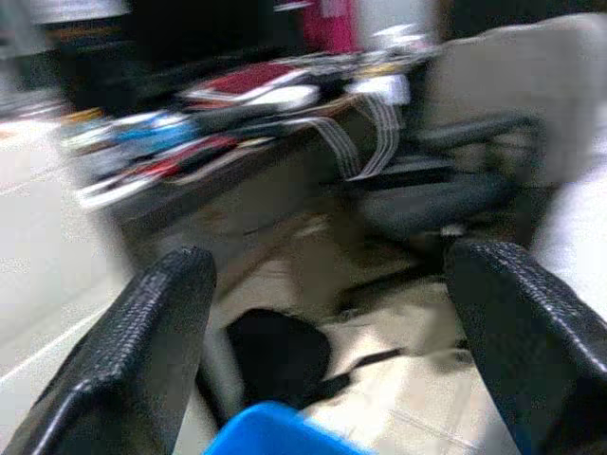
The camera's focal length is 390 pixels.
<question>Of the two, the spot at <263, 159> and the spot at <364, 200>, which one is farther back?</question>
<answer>the spot at <364, 200></answer>
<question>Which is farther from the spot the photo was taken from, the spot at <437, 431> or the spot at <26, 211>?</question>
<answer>the spot at <437, 431></answer>
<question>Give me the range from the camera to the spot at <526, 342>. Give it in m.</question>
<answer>0.070 m</answer>
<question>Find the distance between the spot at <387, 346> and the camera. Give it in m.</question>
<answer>1.086 m</answer>
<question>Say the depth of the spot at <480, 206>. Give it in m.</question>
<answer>0.921 m</answer>
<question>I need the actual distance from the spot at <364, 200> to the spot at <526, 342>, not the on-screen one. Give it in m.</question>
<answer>0.928 m</answer>
